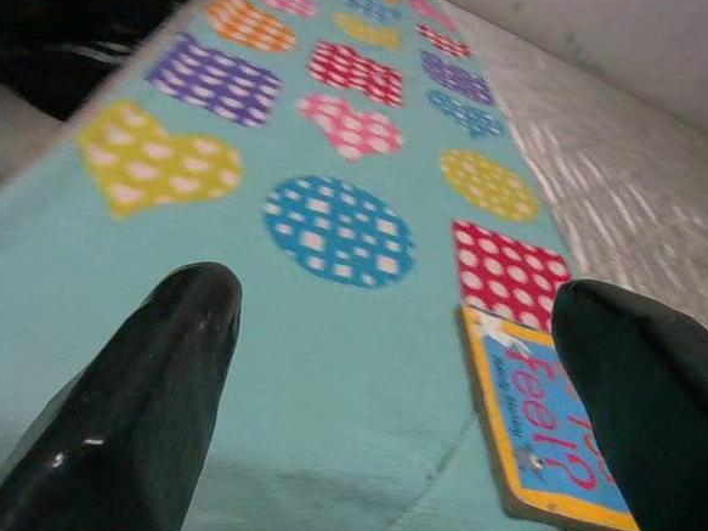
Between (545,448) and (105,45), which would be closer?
(545,448)

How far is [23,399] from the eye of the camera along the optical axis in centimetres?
23.7

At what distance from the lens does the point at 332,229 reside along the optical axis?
1.360 feet

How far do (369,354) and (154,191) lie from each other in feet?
0.643

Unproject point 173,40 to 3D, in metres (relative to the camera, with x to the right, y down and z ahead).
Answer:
(-0.194, -0.241, 0.532)

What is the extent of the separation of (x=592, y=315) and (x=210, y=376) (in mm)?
67

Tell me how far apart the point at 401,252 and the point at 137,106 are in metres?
0.258

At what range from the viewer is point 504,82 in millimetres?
984

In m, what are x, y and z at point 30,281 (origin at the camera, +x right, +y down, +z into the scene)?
(-0.179, 0.009, 0.277)

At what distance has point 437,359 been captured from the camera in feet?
1.149

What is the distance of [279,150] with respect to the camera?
0.468 m

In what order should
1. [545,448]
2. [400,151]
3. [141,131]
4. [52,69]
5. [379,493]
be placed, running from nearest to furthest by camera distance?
[379,493], [545,448], [141,131], [400,151], [52,69]

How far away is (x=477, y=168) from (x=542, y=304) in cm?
22.3

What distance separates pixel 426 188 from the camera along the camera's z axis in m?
0.526

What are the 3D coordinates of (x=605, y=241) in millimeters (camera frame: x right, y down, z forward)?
(323, -31, 622)

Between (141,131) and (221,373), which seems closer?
(221,373)

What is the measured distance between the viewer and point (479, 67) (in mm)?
968

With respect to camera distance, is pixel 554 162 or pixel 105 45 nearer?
pixel 554 162

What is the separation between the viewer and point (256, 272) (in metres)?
0.346

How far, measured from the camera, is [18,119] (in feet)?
3.180

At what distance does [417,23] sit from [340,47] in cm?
35.5

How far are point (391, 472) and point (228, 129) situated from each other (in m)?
0.333

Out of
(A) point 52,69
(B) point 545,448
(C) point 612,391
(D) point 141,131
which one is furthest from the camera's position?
(A) point 52,69
